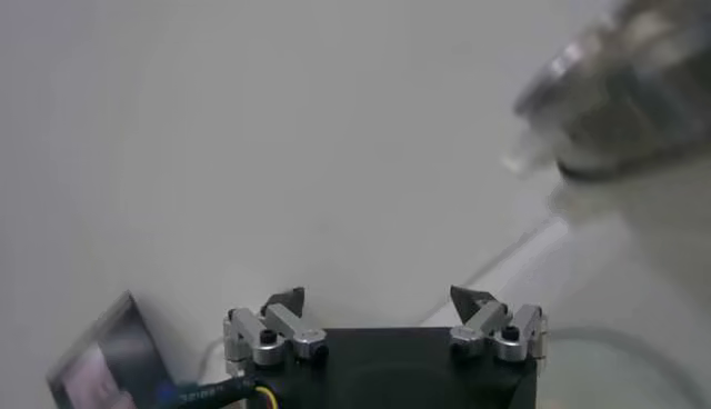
Give me the depth of the spot at column 8, row 115. Use m. Roughly is fine.
Answer:
0.79 m
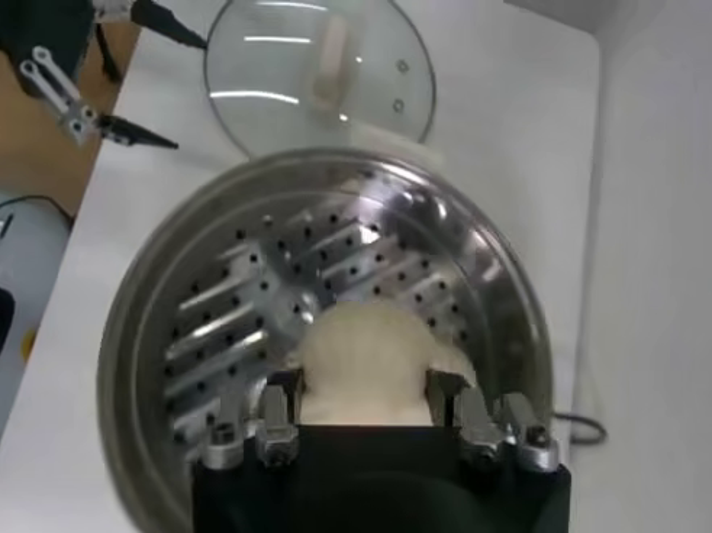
Give me the depth of the spot at column 100, row 220. Use m. Roughly is fine.
Answer:
0.49 m
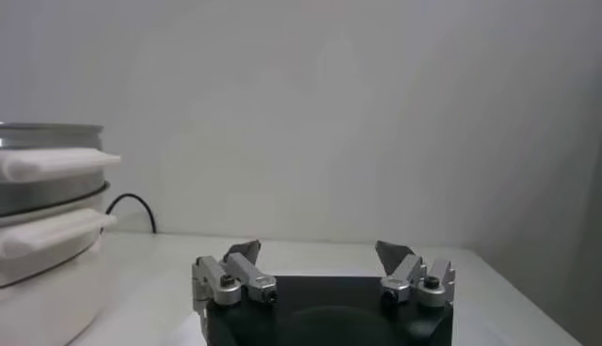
Give me the depth of the spot at column 54, row 67. Use m. Roughly is fine.
Answer:
0.60 m
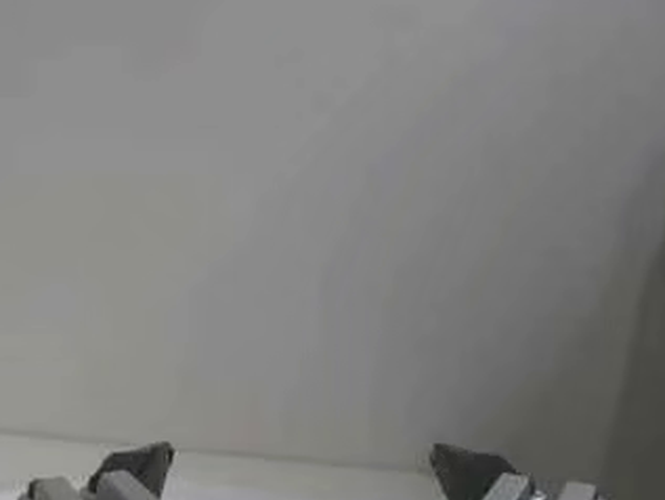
Give me the depth of the spot at column 496, row 295. Use m. Roughly is fine.
Answer:
0.70 m
